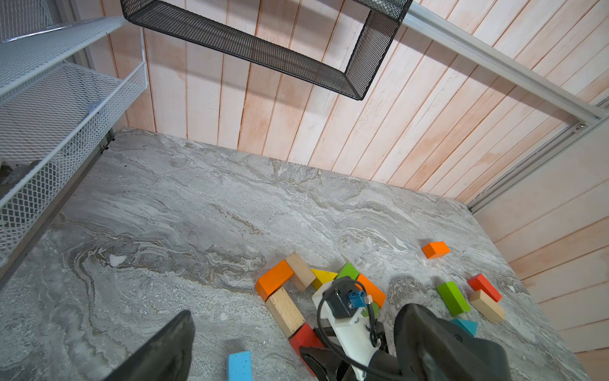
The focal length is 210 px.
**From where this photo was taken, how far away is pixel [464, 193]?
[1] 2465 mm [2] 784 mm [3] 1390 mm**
[2]

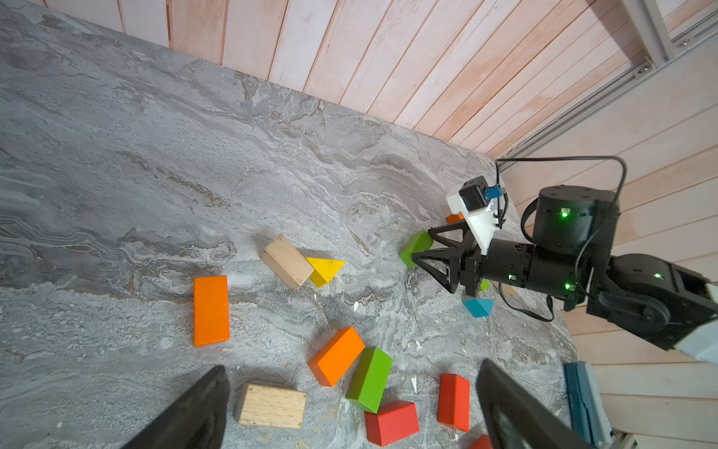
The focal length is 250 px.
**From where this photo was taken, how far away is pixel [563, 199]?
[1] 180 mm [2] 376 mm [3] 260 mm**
[3]

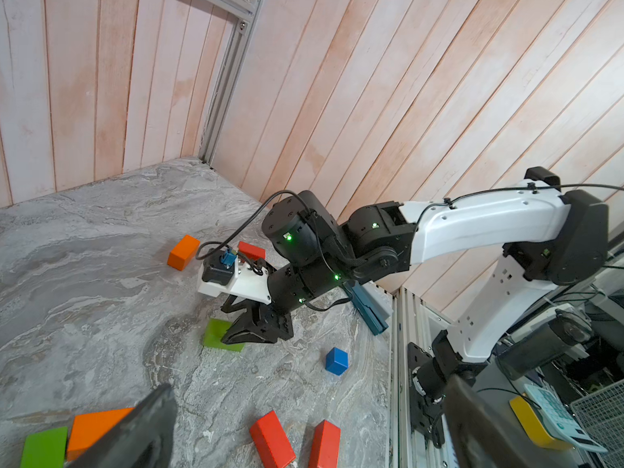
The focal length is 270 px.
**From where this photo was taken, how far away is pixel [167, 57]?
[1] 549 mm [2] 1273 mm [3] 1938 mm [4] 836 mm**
[1]

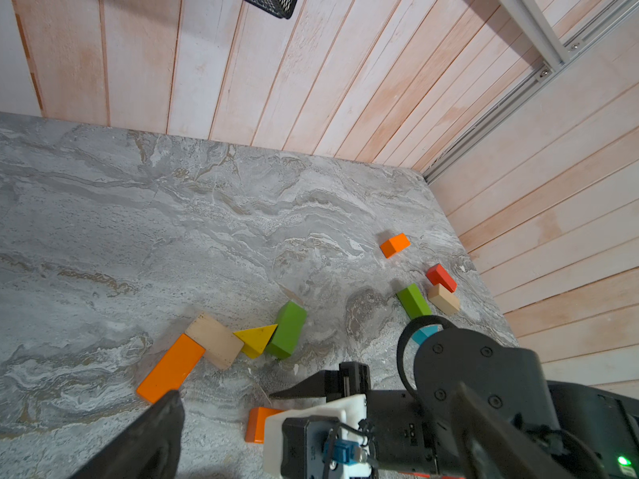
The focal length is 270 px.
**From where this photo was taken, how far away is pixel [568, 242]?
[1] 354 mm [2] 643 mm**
[2]

